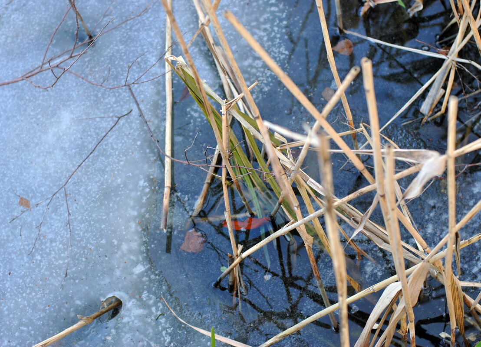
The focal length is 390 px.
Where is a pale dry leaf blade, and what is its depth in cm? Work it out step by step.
Location: (365, 218)
Endpoints: (346, 245), (378, 194)
Apparent size = sqrt((378 - 346)^2 + (245 - 194)^2) = 60 px
True size: about 8.0 cm
Depth = focal length * true size / apparent size = 390 * 8.0 / 60 = 52.0 cm
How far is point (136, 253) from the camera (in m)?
0.74
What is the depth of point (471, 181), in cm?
76.4
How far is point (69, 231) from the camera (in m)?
0.76
